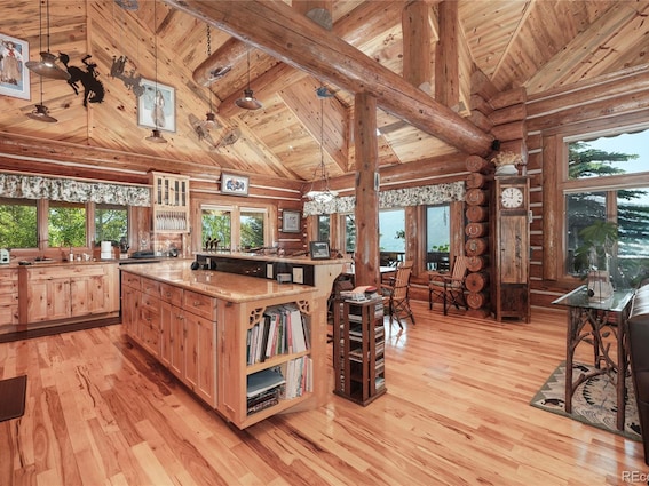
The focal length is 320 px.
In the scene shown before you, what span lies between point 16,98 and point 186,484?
600 centimetres

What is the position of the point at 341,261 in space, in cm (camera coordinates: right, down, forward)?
(15, 15, 266)

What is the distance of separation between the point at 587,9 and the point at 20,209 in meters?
9.15

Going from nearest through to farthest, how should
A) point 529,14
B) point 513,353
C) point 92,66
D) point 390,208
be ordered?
point 513,353 < point 529,14 < point 92,66 < point 390,208

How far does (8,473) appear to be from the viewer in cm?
184

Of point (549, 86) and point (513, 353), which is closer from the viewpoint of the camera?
point (513, 353)

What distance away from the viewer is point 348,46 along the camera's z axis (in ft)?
9.69

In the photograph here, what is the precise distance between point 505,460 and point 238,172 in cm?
711

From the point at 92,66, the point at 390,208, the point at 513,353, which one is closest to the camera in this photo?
the point at 513,353

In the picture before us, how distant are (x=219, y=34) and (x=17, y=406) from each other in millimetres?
5454

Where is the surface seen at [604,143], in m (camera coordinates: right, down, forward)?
(4.32, -1.53, 4.83)

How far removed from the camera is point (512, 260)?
4.86 m

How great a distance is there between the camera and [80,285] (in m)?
5.02

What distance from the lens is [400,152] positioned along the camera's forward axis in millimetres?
6665

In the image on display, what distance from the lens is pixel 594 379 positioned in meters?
2.88

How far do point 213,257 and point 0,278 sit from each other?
3.27 metres

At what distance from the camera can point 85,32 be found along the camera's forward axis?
5101 mm

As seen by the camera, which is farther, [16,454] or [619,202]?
[619,202]

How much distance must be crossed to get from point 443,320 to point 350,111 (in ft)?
15.7

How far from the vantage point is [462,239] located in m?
6.03

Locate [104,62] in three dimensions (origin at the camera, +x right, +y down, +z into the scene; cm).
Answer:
(-370, -305, 544)

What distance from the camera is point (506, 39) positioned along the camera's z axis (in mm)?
4689

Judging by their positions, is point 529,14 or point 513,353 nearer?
point 513,353
